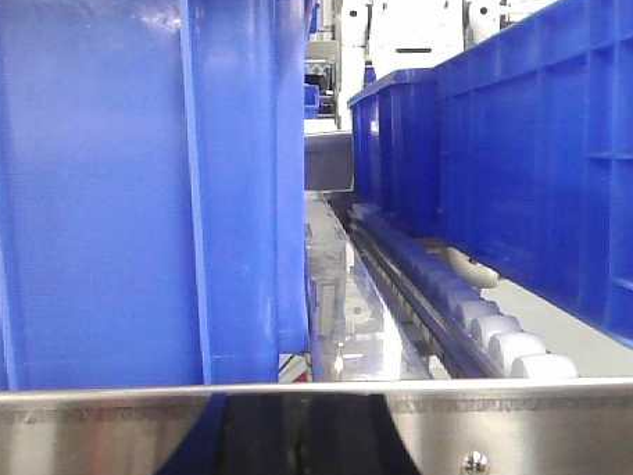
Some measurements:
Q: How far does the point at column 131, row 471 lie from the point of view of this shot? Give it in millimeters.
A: 224
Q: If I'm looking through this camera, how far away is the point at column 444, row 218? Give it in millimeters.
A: 627
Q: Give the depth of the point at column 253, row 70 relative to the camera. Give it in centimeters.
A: 22.6
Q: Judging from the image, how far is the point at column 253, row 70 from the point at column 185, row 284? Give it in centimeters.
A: 7.9
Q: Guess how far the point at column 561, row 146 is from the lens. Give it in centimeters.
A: 37.3
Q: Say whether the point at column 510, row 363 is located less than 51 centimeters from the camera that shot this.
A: Yep
